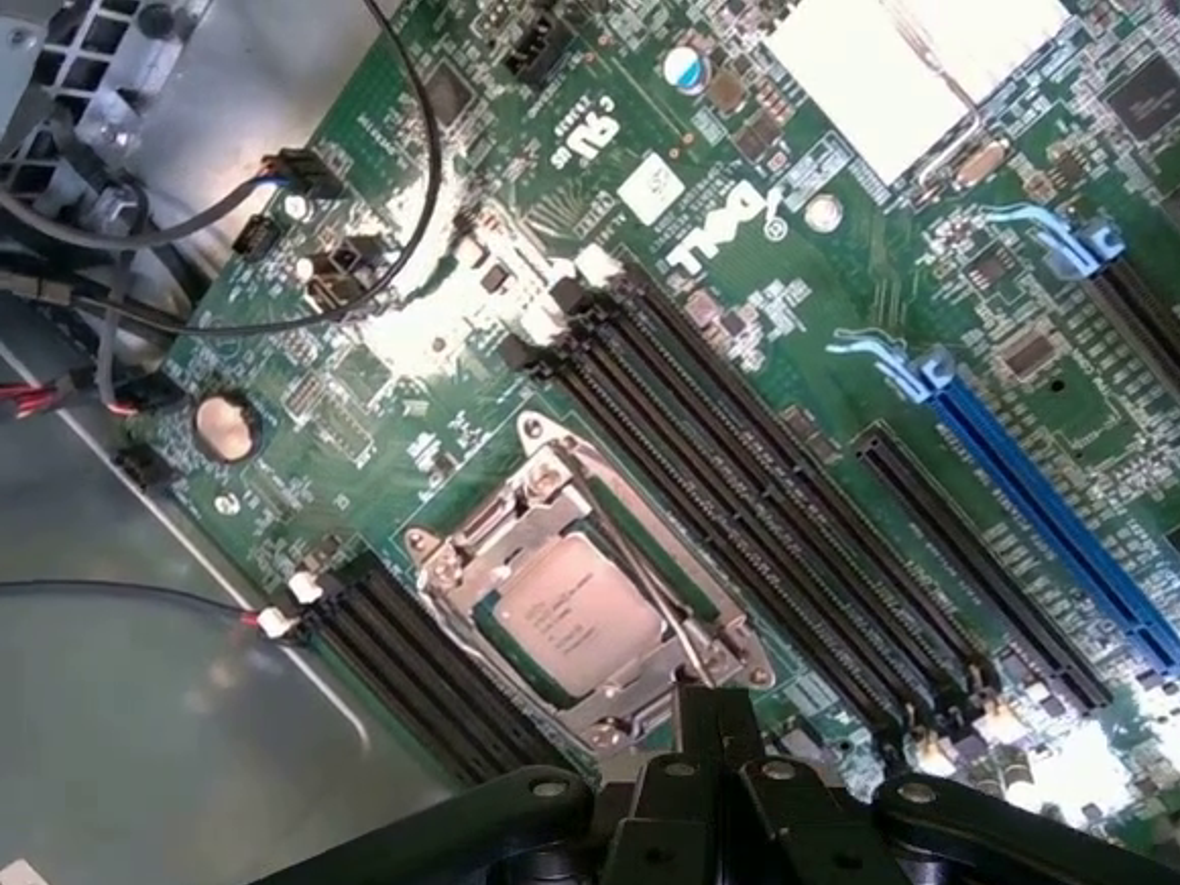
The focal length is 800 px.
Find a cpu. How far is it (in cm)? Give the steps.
Pixel: (574, 615)
Edge pixels: (527, 558), (618, 671)
Size in the image = sqrt((618 - 527)**2 + (671 - 558)**2) = 145 px
Real size ~ 4.2 cm
Depth = focal length * real size / size in the image = 800 * 4.2 / 145 = 23.2 cm
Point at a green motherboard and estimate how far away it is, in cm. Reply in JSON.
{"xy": [855, 342], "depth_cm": 17.8}
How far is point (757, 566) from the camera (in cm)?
21.9
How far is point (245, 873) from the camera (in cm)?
21.7
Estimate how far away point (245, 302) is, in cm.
23.7
